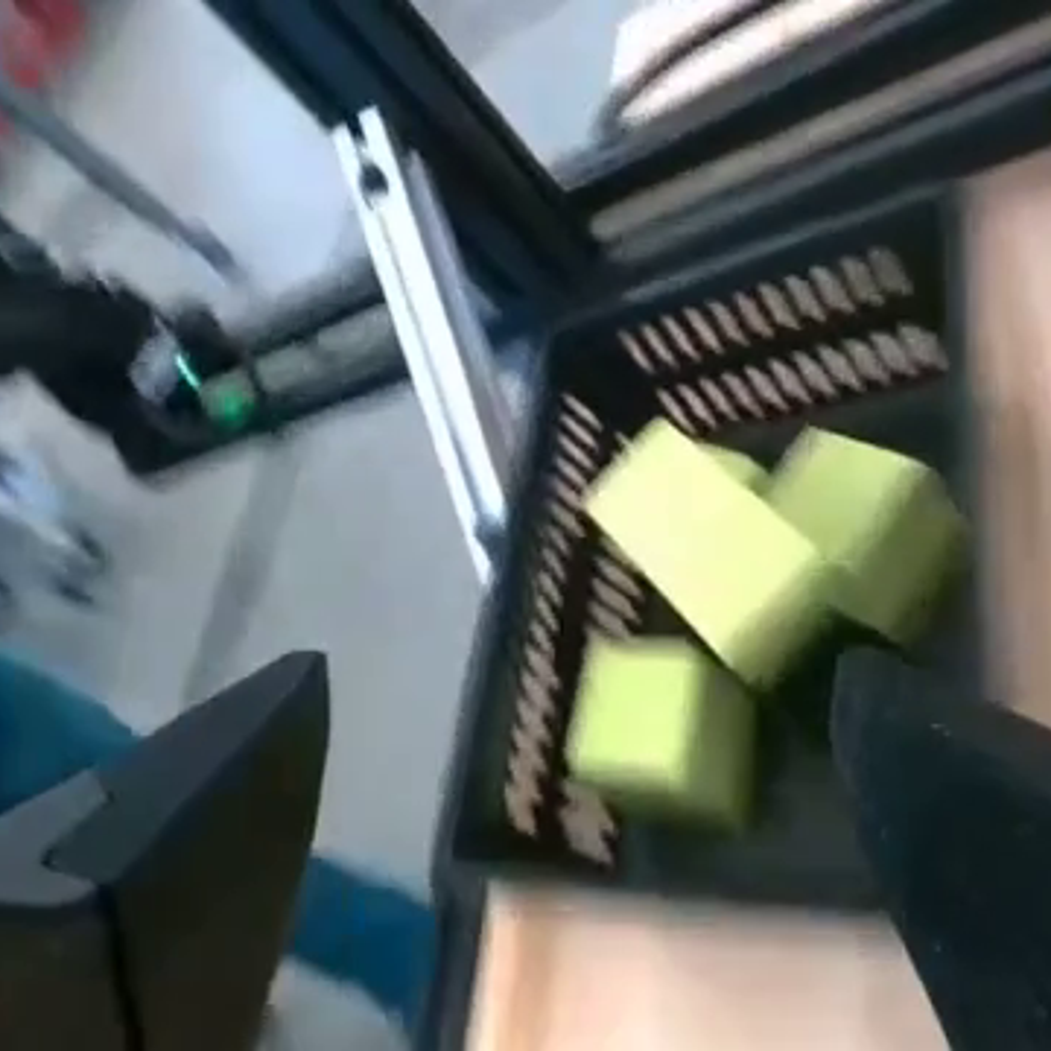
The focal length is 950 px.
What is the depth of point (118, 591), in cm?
241.5
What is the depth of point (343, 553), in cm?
183.9
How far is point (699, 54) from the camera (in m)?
0.340
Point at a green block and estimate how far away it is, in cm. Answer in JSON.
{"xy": [661, 742], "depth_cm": 19.3}
